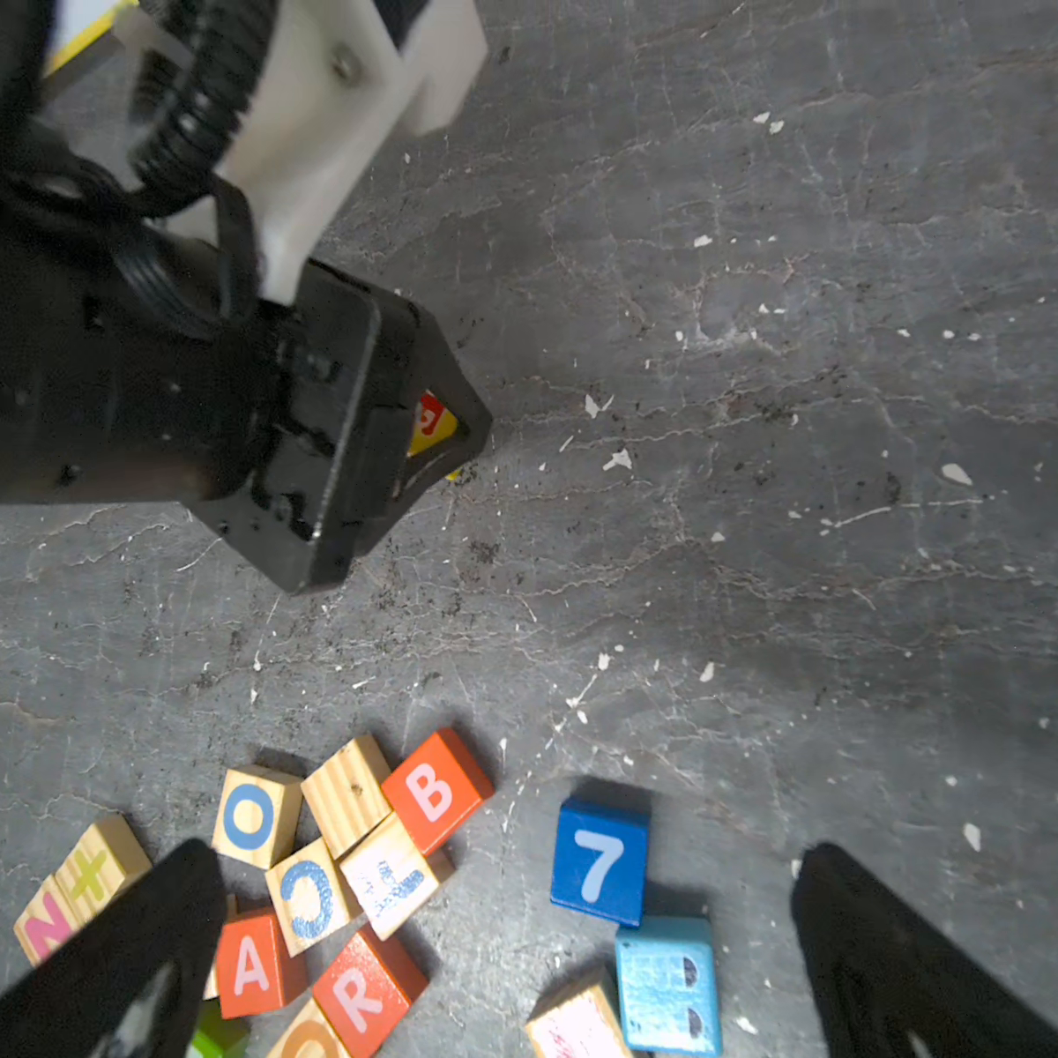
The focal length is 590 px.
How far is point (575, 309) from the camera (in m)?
0.249
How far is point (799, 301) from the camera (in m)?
0.222
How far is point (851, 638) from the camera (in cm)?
19.7
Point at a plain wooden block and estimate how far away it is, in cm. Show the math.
Pixel: (346, 784)
Edge pixels: (316, 823), (386, 764)
Span in the image = sqrt((386 - 316)**2 + (823 - 764)**2) = 92 px
Actual span ~ 3.4 cm
Depth = focal length * actual span / span in the image = 590 * 3.4 / 92 = 21.8 cm
